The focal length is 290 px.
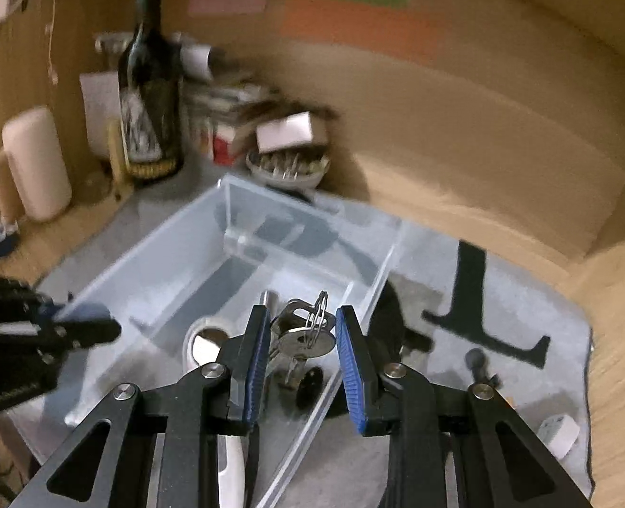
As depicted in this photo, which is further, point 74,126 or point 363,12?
point 74,126

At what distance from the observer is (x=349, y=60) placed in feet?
1.02

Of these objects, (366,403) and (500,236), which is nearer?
(366,403)

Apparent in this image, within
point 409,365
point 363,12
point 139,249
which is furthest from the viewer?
point 363,12

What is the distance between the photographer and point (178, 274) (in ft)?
0.78

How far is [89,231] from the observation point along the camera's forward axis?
286 mm

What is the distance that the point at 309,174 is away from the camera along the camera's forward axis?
34.8 cm

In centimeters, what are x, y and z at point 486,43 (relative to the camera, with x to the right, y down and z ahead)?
(20.2, -23.6, 22.9)

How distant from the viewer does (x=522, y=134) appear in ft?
0.90

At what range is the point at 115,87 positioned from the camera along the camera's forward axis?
0.28 meters

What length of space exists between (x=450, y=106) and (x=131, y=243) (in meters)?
0.40

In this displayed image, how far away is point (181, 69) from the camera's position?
25.8cm

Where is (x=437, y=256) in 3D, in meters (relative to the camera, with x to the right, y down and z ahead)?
(0.149, 0.004, 0.331)

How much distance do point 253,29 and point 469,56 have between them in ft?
0.94

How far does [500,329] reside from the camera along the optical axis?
0.27 m

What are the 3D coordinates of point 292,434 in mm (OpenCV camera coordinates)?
(-13, 126, 177)

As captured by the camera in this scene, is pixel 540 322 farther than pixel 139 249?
Yes

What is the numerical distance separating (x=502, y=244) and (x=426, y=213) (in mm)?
128

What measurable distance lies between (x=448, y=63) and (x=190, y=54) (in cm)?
29.5

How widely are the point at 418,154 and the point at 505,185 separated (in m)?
0.13

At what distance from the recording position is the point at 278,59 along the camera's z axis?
0.34 metres

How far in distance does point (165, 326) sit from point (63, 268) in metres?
0.15

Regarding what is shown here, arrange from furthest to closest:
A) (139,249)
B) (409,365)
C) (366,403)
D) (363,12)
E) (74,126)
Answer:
(74,126) > (363,12) > (409,365) > (139,249) > (366,403)
